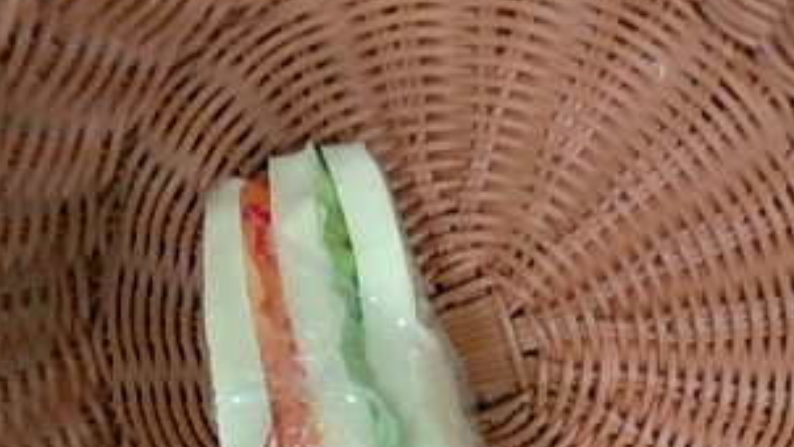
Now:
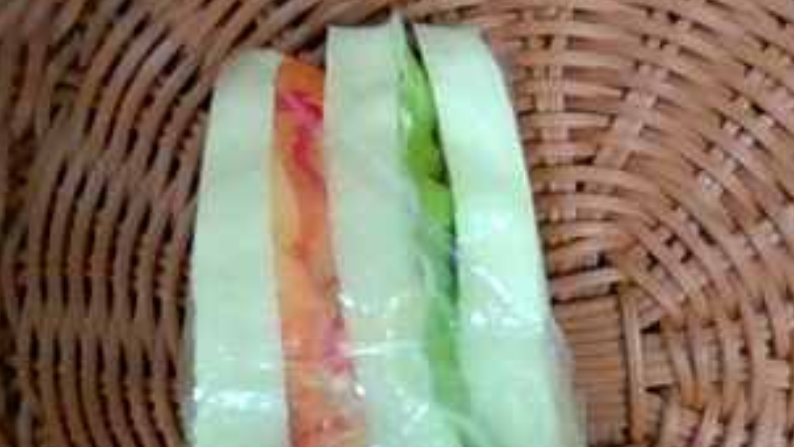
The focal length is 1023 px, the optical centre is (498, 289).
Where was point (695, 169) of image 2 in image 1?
[524, 204]
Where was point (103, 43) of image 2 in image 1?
[133, 187]
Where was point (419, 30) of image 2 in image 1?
[325, 151]
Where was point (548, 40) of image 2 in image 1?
[413, 137]
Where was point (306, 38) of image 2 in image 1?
[258, 162]
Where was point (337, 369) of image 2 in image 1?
[295, 372]
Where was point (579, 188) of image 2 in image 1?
[453, 228]
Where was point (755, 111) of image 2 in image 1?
[556, 159]
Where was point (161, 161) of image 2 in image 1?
[183, 258]
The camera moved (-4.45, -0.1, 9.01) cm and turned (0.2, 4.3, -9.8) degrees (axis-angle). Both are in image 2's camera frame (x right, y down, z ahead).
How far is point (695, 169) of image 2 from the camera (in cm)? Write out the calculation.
In image 1: (524, 204)
Lens distortion: small
Corrected for the turn = (524, 204) rotated by (-0.2, -4.3, 9.8) degrees = (461, 207)
Shift in x = 461 − 695 = -234 px
Pixels from centre = 461 − 498 = -37 px
Depth = (focal length × move right − pixels from centre × move ahead) ÷ shift = (1023 × (-4.45) − (-37) × 9.01) ÷ (-234) = (-4552.35 − (-333.37)) ÷ (-234) = -4218.98 ÷ (-234) = 18.0 cm
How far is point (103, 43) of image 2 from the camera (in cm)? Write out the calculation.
In image 1: (133, 187)
Lens distortion: small
Corrected for the turn = (133, 187) rotated by (-0.2, -4.3, 9.8) degrees = (68, 119)
Shift in y = 119 − 43 = 76 px
Pixels from centre = 119 − 289 = -170 px
Depth = (focal length × move down − pixels from centre × move ahead) ÷ shift = (1023 × (-0.1) − (-170) × 9.01) ÷ 76 = (-102.3 − (-1531.7)) ÷ 76 = 1429.4 ÷ 76 = 18.8 cm
